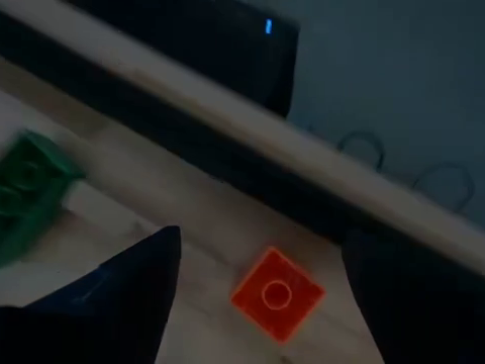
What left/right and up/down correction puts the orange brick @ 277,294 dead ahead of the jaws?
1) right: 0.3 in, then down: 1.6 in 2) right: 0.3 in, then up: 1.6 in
1) right: 0.3 in, then down: 1.6 in

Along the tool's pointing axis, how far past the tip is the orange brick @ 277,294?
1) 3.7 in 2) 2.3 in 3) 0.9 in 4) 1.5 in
3) 0.9 in

